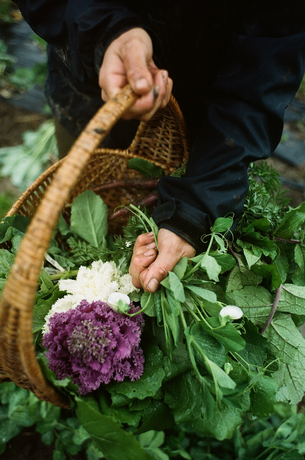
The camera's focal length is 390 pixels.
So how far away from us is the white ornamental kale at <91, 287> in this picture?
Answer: approximately 0.552 m
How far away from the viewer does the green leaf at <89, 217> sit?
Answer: approximately 0.680 m
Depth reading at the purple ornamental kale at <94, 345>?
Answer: approximately 0.467 m
